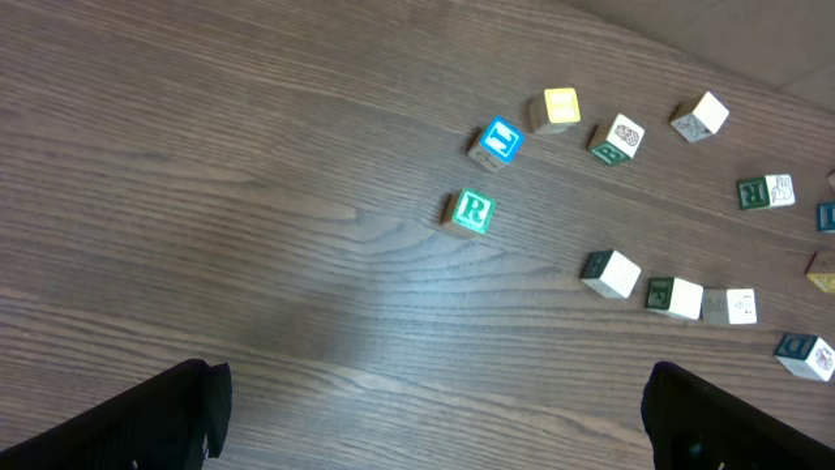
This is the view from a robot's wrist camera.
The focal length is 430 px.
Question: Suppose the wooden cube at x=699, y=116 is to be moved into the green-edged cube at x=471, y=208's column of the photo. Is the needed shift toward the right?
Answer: no

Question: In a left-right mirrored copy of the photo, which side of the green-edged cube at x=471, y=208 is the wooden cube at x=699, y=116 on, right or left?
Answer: left

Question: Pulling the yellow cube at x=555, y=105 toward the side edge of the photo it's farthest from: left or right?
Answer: left

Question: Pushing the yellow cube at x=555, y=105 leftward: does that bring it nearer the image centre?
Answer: yes

